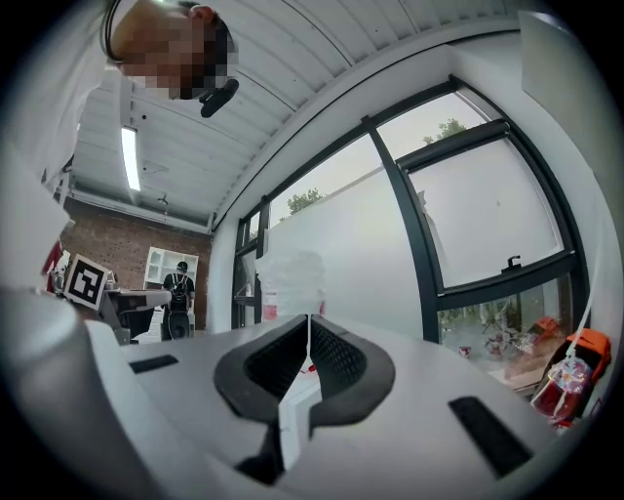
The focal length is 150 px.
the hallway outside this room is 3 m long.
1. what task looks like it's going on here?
handling something small and white with a gripper
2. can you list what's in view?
people, windows, a ceiling light, a brick wall, white shelves, a black and white marker, gripper jaws, an orange and black item
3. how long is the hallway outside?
the hallway outside is 3 m long.
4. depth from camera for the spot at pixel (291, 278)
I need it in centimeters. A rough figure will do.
47 centimeters
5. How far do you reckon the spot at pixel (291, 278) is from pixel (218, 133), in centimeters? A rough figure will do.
188 centimeters
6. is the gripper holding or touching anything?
it seems to have a thin white piece between its dark jaws, though it's hard to tell what it is.
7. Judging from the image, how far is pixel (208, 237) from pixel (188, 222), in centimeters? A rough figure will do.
64 centimeters
